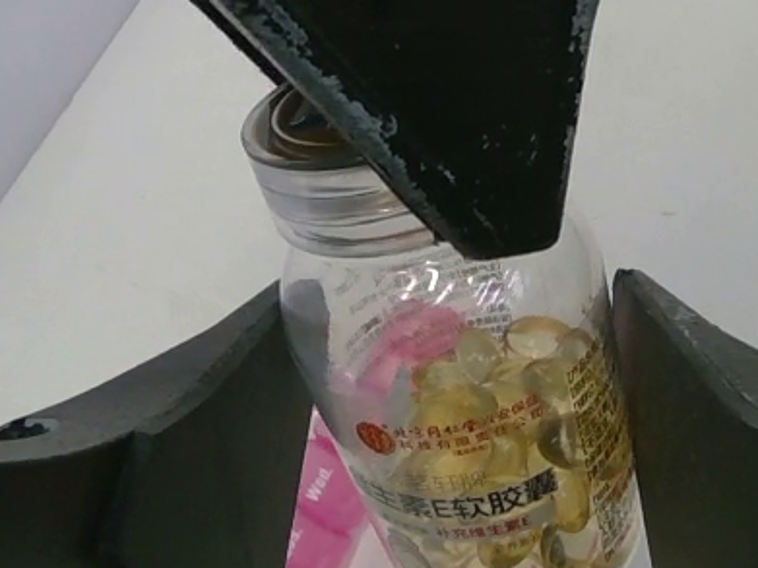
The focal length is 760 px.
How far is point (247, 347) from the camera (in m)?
0.101
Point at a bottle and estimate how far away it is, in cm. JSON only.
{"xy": [462, 378], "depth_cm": 10.6}
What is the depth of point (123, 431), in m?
0.072
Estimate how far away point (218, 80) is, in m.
0.562
